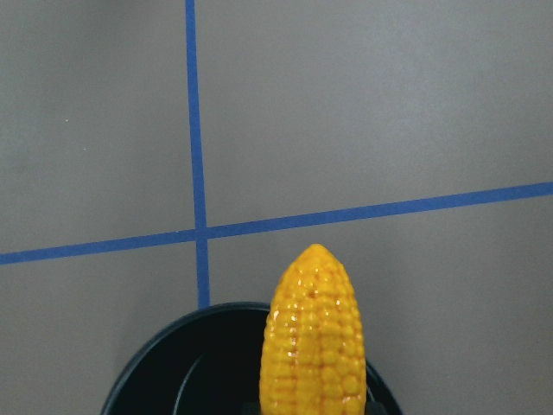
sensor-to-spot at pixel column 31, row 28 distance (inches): 17.0
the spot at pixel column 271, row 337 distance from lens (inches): 6.1
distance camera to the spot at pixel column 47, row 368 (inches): 12.8
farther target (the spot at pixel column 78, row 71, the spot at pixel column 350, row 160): spot at pixel column 78, row 71
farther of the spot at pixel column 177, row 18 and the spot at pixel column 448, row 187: spot at pixel column 177, row 18
